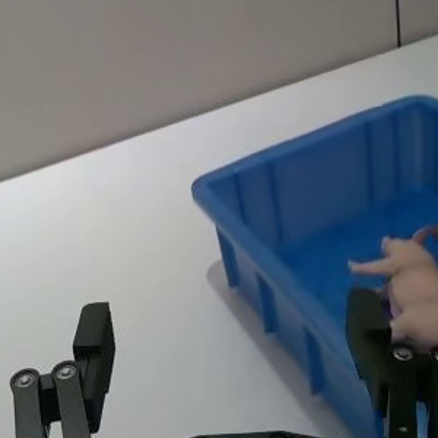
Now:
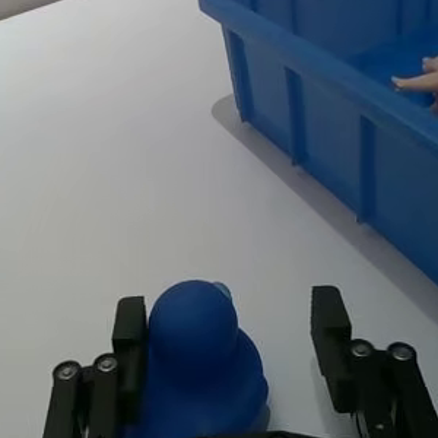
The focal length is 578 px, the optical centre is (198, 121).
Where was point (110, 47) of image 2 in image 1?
[130, 203]
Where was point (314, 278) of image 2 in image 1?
out of view
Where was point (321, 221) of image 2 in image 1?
[284, 389]
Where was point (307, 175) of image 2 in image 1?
[278, 344]
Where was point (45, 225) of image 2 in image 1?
hidden
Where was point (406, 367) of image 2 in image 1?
on the gripper
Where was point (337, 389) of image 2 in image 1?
on the gripper
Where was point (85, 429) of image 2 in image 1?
on the gripper
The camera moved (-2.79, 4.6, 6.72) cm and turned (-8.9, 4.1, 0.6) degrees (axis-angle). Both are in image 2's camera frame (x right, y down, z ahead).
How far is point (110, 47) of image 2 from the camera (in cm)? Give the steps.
In image 1: (130, 203)
Lens distortion: small
Corrected for the turn = (130, 203) rotated by (8.9, -4.1, -0.6) degrees = (89, 114)
Disparity in y = 114 - 47 = 67 px
Pixels from centre = 114 - 121 = -7 px
Depth = (focal length × move down - pixels from centre × move ahead) / disparity = (578 × 4.6 - (-7) × 6.72) / 67 = (2658.8 - (-47.04)) / 67 = 2705.84 / 67 = 40.4 cm
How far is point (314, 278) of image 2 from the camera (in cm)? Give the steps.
In image 1: out of view, so can't triangulate
Depth ≈ 21.3 cm
